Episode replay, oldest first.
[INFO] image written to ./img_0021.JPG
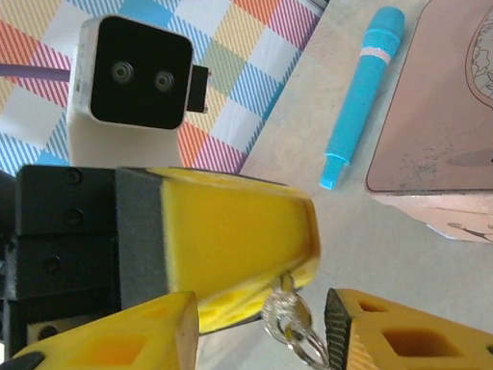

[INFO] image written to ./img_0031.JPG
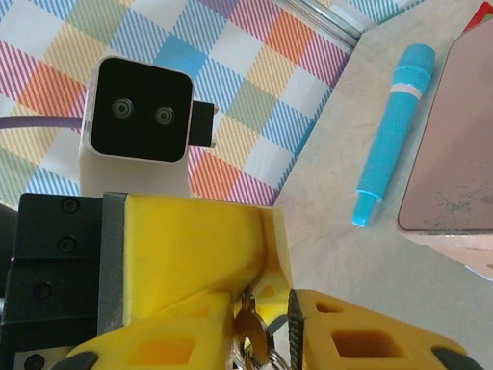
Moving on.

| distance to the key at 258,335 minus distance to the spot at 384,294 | -28 centimeters. |
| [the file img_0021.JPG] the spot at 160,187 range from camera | 10 centimeters. |
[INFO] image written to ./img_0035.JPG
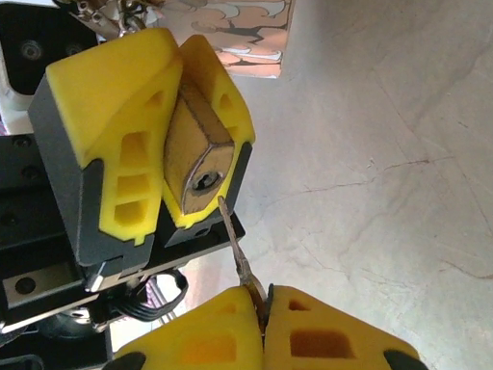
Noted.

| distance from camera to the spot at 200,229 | 15 centimeters. |
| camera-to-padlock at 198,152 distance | 10 centimeters. |
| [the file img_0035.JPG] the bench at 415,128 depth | 17 centimeters. |
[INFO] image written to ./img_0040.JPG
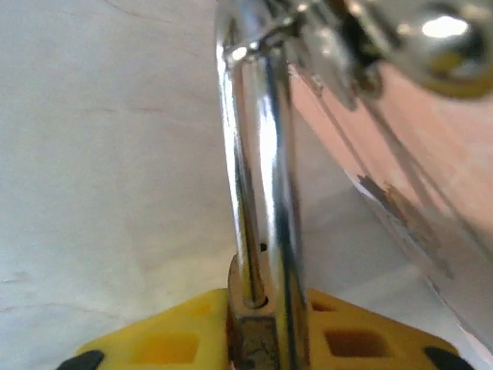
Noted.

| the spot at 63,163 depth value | 9 centimeters. |
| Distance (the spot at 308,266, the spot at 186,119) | 5 centimeters. |
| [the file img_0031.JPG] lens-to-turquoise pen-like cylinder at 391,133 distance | 44 centimeters. |
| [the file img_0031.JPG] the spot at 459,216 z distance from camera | 22 centimeters. |
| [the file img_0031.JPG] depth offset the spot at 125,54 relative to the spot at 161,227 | 64 centimeters. |
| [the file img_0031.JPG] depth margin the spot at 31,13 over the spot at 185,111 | 51 centimeters. |
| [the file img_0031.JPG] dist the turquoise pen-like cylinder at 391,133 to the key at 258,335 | 40 centimeters. |
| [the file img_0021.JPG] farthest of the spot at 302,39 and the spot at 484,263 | The spot at 302,39. |
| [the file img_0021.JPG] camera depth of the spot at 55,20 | 67 centimeters. |
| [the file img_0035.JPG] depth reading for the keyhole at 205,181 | 11 centimeters. |
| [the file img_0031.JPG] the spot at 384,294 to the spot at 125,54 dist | 63 centimeters. |
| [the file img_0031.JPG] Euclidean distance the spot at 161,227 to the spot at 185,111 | 9 centimeters. |
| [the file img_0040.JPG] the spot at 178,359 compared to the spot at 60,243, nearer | The spot at 178,359. |
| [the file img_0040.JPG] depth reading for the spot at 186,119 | 9 centimeters. |
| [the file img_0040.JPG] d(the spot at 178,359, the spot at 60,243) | 4 centimeters. |
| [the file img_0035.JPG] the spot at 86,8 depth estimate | 13 centimeters. |
